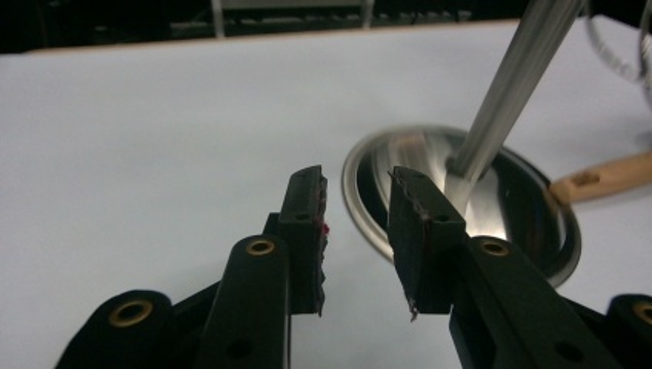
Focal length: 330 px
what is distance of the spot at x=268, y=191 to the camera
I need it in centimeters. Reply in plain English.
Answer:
Measured from the camera, the spot at x=268, y=191 is 20.2 centimetres away.
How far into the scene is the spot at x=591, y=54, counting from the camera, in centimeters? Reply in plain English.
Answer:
As far as I can tell, the spot at x=591, y=54 is 42.4 centimetres from the camera.
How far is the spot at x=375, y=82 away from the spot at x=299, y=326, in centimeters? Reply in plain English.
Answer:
The straight-line distance between the spot at x=375, y=82 and the spot at x=299, y=326 is 23.8 centimetres.
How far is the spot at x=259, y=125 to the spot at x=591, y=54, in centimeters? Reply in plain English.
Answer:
The straight-line distance between the spot at x=259, y=125 and the spot at x=591, y=54 is 44.4 centimetres.
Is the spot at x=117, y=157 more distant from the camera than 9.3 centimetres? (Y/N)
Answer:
Y
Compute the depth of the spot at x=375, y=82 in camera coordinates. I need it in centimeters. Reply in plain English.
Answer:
From the viewpoint of this photo, the spot at x=375, y=82 is 31.3 centimetres away.
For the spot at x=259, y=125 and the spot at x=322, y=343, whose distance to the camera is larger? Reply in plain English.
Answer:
Given the spot at x=259, y=125 and the spot at x=322, y=343, the farther one from the lens is the spot at x=259, y=125.
